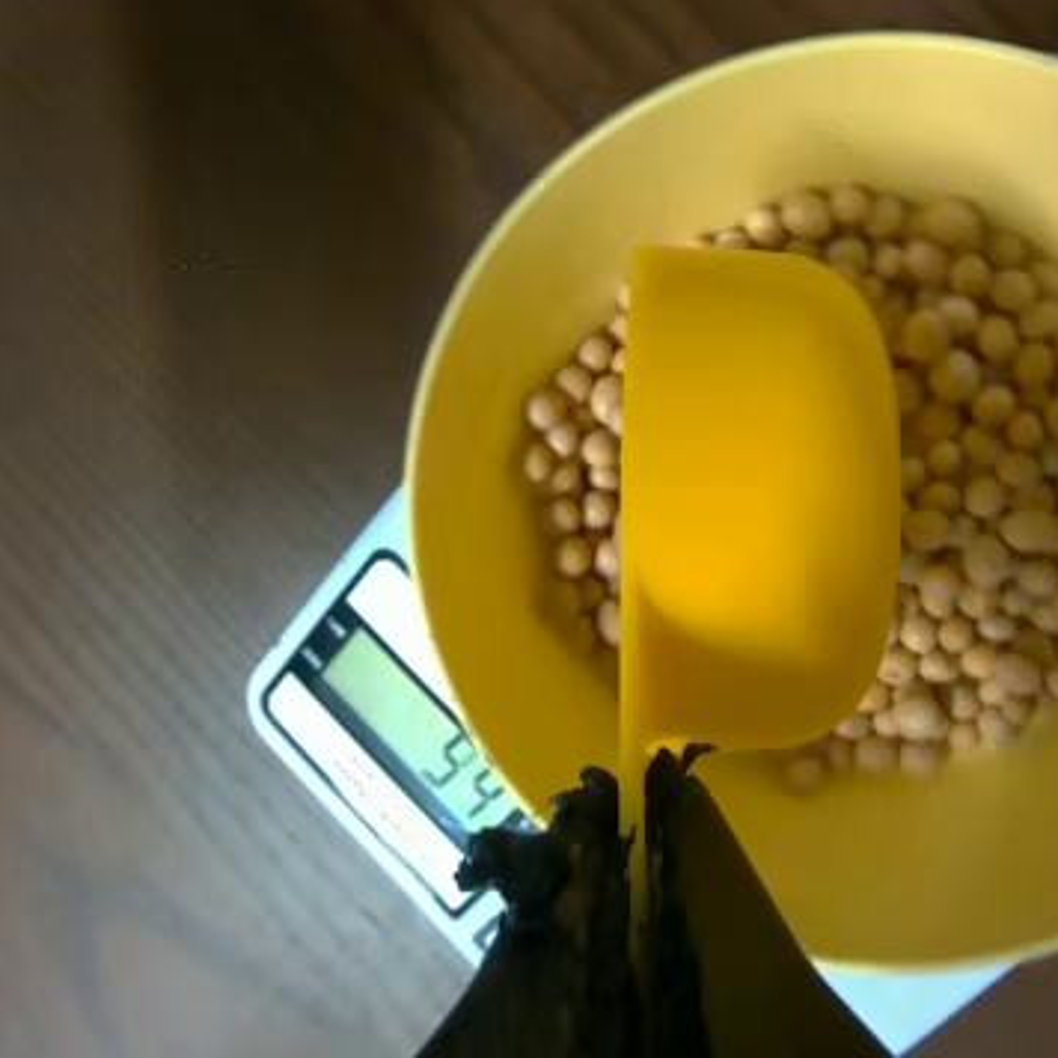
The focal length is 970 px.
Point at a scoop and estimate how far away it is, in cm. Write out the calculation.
Location: (756, 393)
Edge pixels: (757, 746), (763, 252)
Apparent size = sqrt((763 - 757)**2 + (746 - 252)**2) = 494 px
True size ~ 5.4 cm
Depth = focal length * true size / apparent size = 970 * 5.4 / 494 = 10.6 cm
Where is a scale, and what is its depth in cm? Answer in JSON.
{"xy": [349, 696], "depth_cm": 21.4}
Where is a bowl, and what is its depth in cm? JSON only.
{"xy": [976, 866], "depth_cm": 13.7}
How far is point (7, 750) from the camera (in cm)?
26.1
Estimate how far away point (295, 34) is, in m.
0.222
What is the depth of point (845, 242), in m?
0.150
